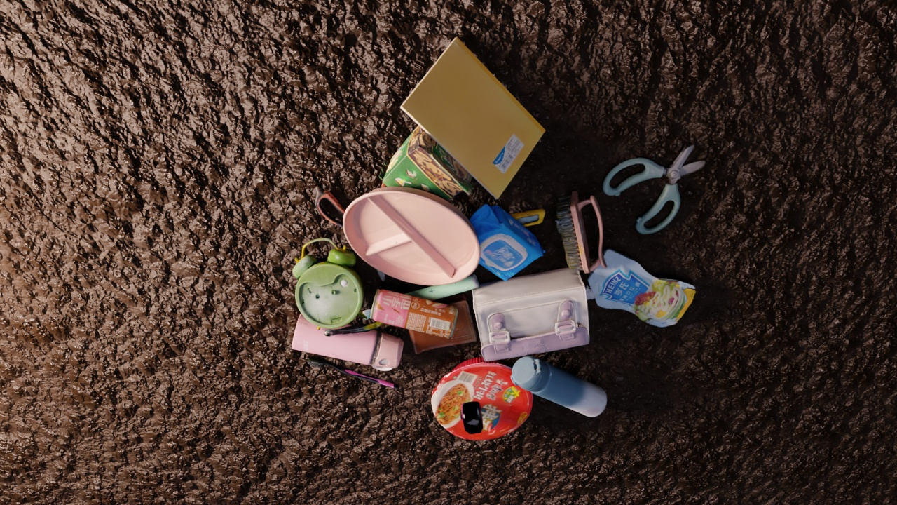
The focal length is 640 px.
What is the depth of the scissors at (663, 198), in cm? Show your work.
Edge pixels: (636, 222), (705, 162)
Physical size across the line of sight ≈ 15.5 cm
Size in pixels = √((705 - 636)² + (222 - 162)²) = 91 px
Distance = focal length × physical size / size in pixels = 640 × 15.5 / 91 = 109.0 cm
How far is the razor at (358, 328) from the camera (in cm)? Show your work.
Edge pixels: (324, 334), (384, 324)
Physical size across the line of sight ≈ 10.9 cm
Size in pixels = √((384 - 324)² + (334 - 324)²) = 61 px
Distance = focal length × physical size / size in pixels = 640 × 10.9 / 61 = 114.4 cm
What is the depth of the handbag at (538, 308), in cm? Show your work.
Edge pixels: (476, 325), (587, 304)
Physical size across the line of sight ≈ 20.3 cm
Size in pixels = √((587 - 476)² + (325 - 304)²) = 113 px
Distance = focal length × physical size / size in pixels = 640 × 20.3 / 113 = 115.0 cm
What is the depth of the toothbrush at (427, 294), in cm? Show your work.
Edge pixels: (362, 312), (477, 280)
Physical size across the line of sight ≈ 21.6 cm
Size in pixels = √((477 - 362)² + (312 - 280)²) = 119 px
Distance = focal length × physical size / size in pixels = 640 × 21.6 / 119 = 116.2 cm
